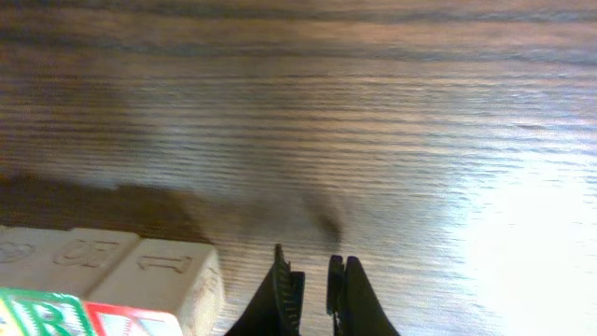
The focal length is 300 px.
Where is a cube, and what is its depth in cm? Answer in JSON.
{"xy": [164, 280], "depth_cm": 9.6}
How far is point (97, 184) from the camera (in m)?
0.109
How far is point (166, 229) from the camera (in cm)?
11.2
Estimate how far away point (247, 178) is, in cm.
9.8
